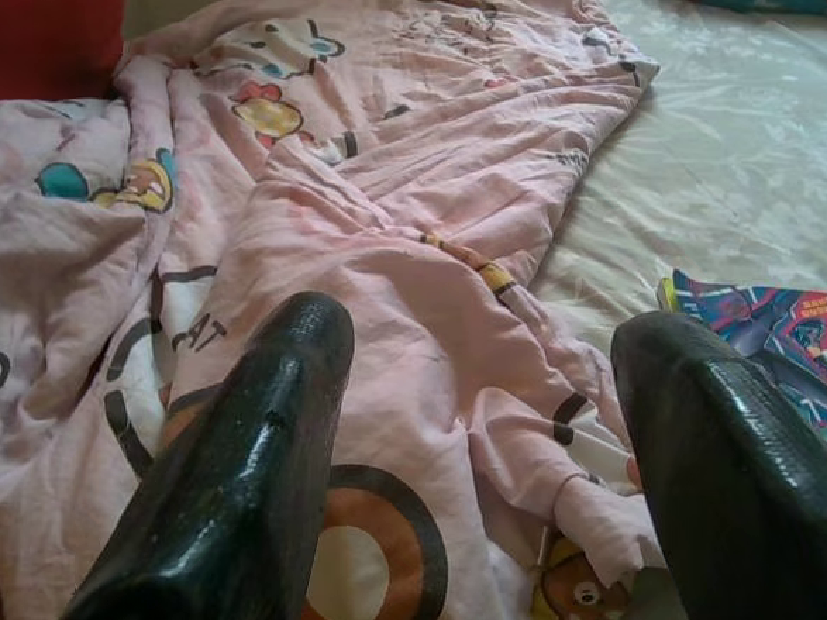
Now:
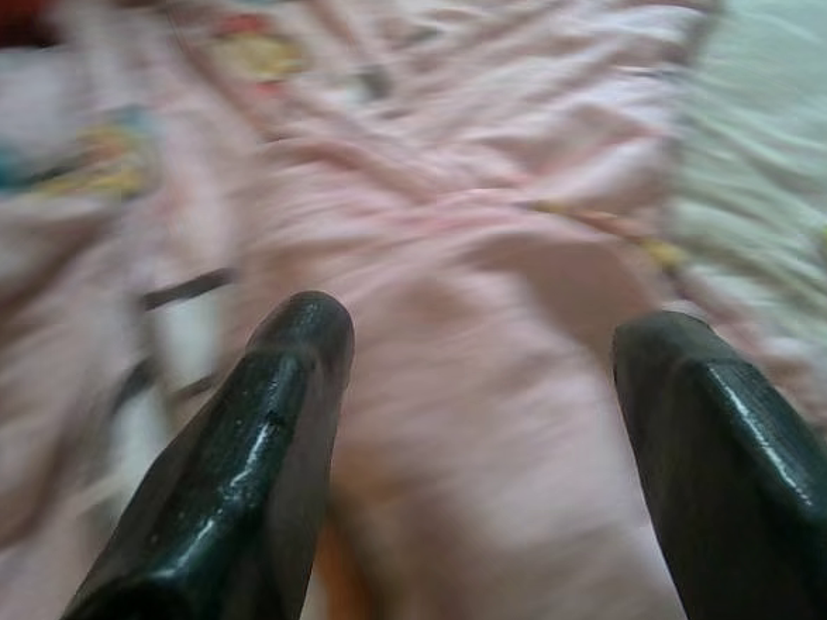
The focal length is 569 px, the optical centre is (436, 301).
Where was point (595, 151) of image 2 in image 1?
[493, 208]
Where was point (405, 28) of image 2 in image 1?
[385, 105]
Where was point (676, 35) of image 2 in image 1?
[585, 129]
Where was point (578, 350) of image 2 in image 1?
[421, 328]
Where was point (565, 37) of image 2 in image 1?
[498, 124]
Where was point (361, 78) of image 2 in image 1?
[341, 140]
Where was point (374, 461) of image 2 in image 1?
hidden
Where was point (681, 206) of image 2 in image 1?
[562, 254]
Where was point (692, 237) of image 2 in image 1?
[563, 278]
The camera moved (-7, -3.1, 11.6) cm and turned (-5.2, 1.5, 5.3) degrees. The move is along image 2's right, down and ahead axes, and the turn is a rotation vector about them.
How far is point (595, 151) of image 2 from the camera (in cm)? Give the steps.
Same point in image 1: (493, 208)
Lens distortion: small
Without the rotation = (493, 208) rotated by (5.2, -1.5, -5.3) degrees = (468, 150)
Disparity in x = 468 - 595 = -127 px
Pixels from centre = 468 - 436 = 32 px
Depth = (focal length · move right - pixels from centre · move ahead) / disparity = (569 · (-7) - 32 · 11.6) / (-127) = (-3983 - 371.2) / (-127) = -4354.2 / (-127) = 34.3 cm
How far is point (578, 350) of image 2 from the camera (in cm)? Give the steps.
Same point in image 1: (421, 328)
Lens distortion: small
Without the rotation = (421, 328) rotated by (5.2, -1.5, -5.3) degrees = (406, 278)
Disparity in x = 406 - 578 = -172 px
Pixels from centre = 406 - 436 = -30 px
Depth = (focal length · move right - pixels from centre · move ahead) / disparity = (569 · (-7) - (-30) · 11.6) / (-172) = (-3983 - (-348)) / (-172) = -3635 / (-172) = 21.1 cm
